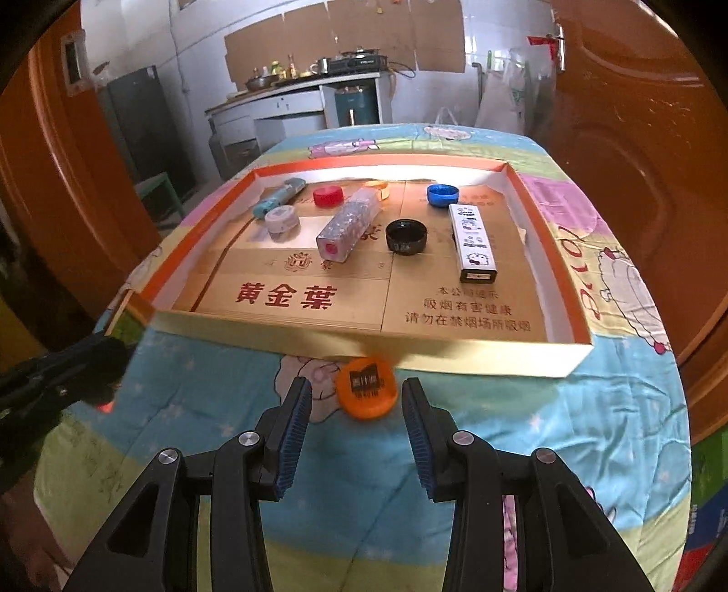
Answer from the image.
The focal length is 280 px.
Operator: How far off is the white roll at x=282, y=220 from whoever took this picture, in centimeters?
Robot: 22.7
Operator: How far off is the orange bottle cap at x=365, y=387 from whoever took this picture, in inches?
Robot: 5.1
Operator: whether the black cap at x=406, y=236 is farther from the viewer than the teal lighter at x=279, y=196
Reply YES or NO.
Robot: NO
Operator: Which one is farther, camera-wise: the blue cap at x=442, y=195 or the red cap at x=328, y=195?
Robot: red cap
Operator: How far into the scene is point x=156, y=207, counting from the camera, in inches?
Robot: 74.9
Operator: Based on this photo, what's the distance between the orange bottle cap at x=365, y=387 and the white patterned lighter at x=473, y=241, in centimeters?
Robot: 12.6
